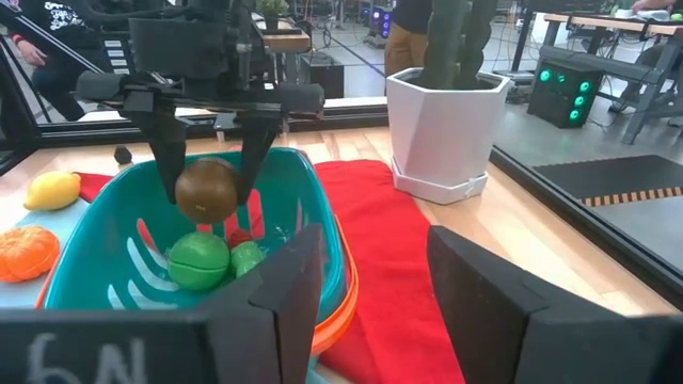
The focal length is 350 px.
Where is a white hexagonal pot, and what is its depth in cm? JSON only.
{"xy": [444, 122], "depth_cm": 38.0}
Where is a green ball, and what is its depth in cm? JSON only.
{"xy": [200, 254], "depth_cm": 28.7}
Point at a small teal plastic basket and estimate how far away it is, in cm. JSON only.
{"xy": [110, 276], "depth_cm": 24.5}
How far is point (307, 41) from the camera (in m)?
1.87
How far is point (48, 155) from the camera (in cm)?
55.4
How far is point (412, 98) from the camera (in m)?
0.39
